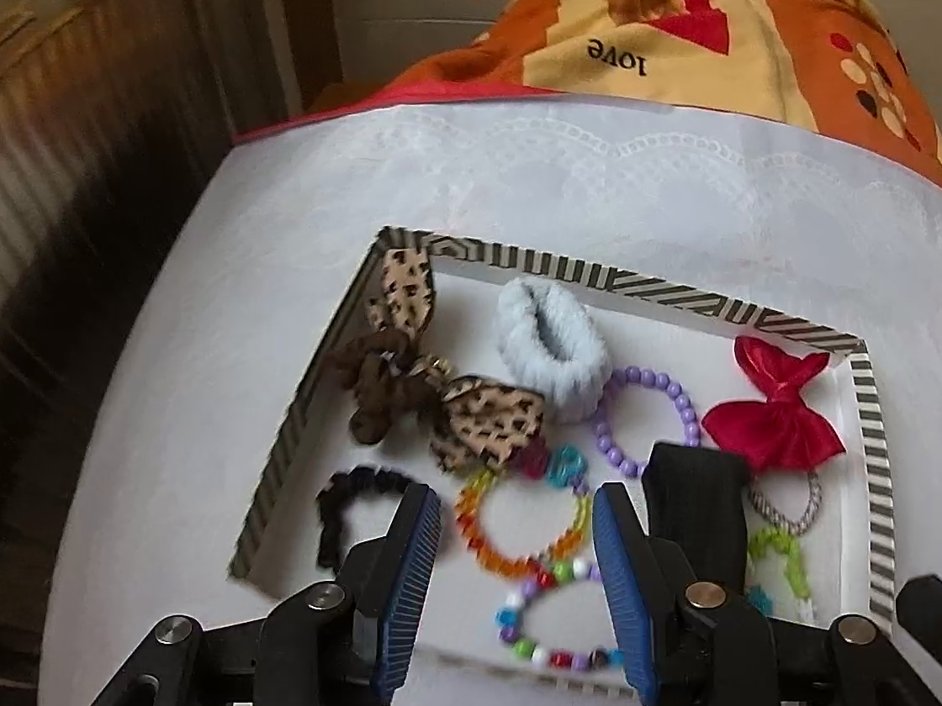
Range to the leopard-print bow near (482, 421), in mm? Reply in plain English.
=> The camera is 260 mm from the leopard-print bow near (482, 421).
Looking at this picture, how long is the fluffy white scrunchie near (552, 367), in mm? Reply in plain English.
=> It measures roughly 85 mm.
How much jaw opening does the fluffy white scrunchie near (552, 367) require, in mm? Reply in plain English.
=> I'd say 50 mm.
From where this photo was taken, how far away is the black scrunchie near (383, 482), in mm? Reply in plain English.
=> The black scrunchie near (383, 482) sits about 251 mm away.
